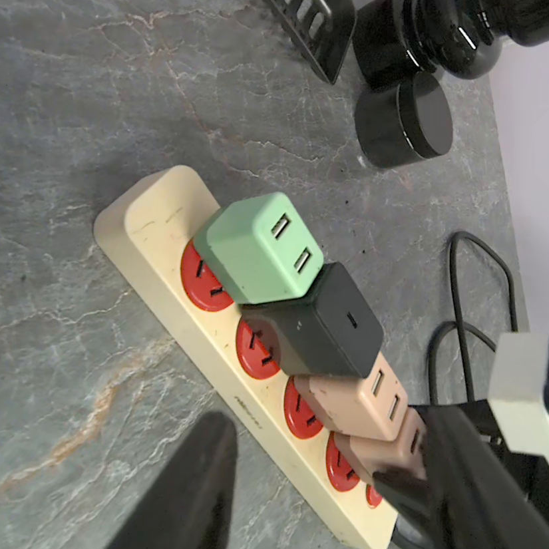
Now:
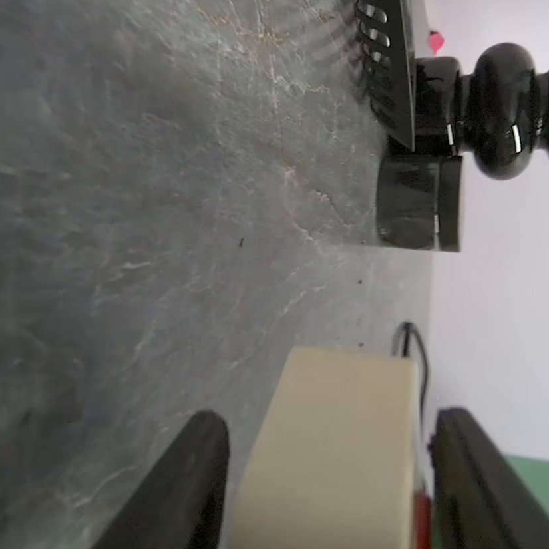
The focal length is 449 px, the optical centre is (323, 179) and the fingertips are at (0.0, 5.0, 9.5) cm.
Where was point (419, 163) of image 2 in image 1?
[392, 89]
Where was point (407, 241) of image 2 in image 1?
[394, 159]
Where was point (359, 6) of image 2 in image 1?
out of view
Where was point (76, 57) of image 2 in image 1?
[4, 112]
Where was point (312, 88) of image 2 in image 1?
[226, 70]
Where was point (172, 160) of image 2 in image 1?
[88, 148]
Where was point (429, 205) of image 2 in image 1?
[397, 122]
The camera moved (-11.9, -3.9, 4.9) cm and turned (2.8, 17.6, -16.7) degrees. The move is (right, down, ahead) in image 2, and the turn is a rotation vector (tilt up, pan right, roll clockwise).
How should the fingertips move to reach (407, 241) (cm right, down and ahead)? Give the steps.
In image 1: (394, 159)
Lens distortion: small
With the camera's turn undone = (394, 159) rotated by (-2.8, -17.6, 16.7) degrees = (256, 182)
Parallax in x = 256 − 407 = -151 px
Pixels from centre = 256 − 323 = -67 px
Depth = (focal length × move right − pixels from centre × move ahead) ÷ parallax = (449 × (-11.9) − (-67) × 4.9) ÷ (-151) = (-5343.1 − (-328.3)) ÷ (-151) = -5014.8 ÷ (-151) = 33.2 cm
Right of the camera ≈ 6.2 cm
Down from the camera ≈ 4.3 cm
Offset = (right, down, depth) − fingertips = (6.2, 4.3, 33.2) − (0.0, 5.0, 9.5) = (6.2, -0.7, 23.7) cm
Would the fingertips close on that exact spot? no
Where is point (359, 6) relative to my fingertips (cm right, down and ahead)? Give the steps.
In image 1: out of view, so can't triangulate
Estimated depth ≈ 24.4 cm
Right of the camera ≈ 1.9 cm
Down from the camera ≈ -8.8 cm
Offset = (right, down, depth) − fingertips = (1.9, -8.8, 24.4) − (0.0, 5.0, 9.5) = (1.9, -13.8, 14.9) cm
Would the fingertips close on that exact spot? no
